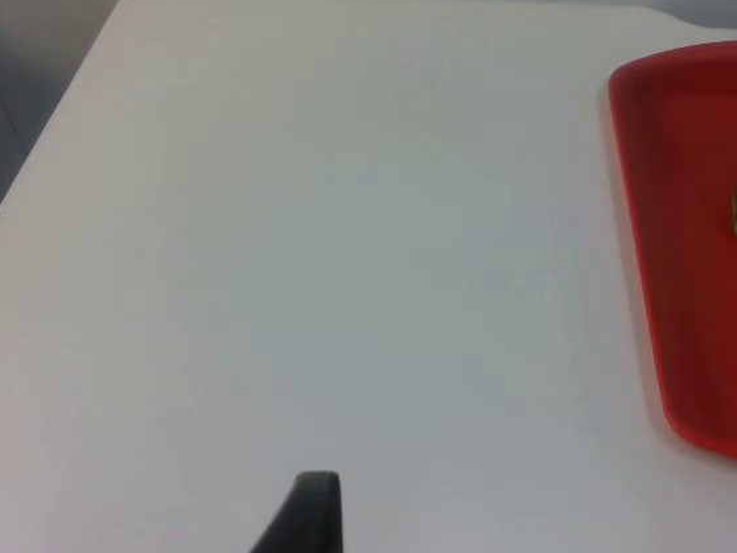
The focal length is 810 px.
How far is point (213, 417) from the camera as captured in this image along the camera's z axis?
17.69 inches

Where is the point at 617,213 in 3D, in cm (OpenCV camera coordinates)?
(17.0, -4.3, 55.9)

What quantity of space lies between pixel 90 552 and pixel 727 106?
551 millimetres

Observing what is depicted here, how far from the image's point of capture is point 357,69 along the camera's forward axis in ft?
2.22

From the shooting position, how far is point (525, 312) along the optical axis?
1.643ft

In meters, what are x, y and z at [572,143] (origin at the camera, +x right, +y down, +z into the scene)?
(0.152, -0.099, 0.610)

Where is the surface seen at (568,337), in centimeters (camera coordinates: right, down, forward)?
(12.0, 3.7, 48.7)

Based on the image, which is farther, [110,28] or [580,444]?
[110,28]

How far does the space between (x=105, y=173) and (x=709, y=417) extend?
432 mm

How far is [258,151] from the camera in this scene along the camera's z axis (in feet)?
1.99

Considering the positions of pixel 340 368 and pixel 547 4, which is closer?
pixel 340 368

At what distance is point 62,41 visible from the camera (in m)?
0.83

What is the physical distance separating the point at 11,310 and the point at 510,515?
0.32 m

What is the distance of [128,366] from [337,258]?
14.9 centimetres

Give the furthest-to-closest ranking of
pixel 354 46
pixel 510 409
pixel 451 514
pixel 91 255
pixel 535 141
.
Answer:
pixel 354 46, pixel 535 141, pixel 91 255, pixel 510 409, pixel 451 514

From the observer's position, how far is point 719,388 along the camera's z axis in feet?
1.52

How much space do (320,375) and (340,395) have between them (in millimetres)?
18

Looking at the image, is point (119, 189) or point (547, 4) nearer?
point (119, 189)

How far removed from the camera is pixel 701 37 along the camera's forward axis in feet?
2.31

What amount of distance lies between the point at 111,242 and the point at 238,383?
0.15 meters

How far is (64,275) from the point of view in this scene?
523mm

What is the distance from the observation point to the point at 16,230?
55.2cm

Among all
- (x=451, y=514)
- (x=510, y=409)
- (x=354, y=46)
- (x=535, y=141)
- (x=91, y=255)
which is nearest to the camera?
(x=451, y=514)
